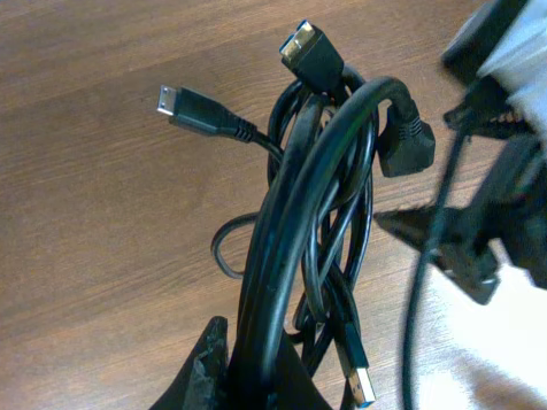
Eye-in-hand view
Is point (526,230) located more distant from the camera compared to point (214,86)? True or false? false
For the log: distance between point (526,230) and point (214,30)? Reply in plain English. The direct distance between point (526,230) and point (214,30) works out to 43.0 centimeters.
Give an estimate of the distance between point (162,168) and point (214,86). Reply in plain English. Point (214,86) lies at a distance from point (162,168) of about 12.2 centimeters.
I want to know how far point (202,241) is from point (28,289). Reply in plain English. The real-world distance between point (202,241) and point (28,289) is approximately 21.7 centimeters.
Camera distance of point (28,289)? Reply in plain English. Measured from the camera, point (28,289) is 42.9 centimeters away.
what is distance of point (208,59) to the camera
Reply in plain English. In this image, the depth of point (208,59) is roughly 47.2 centimeters.
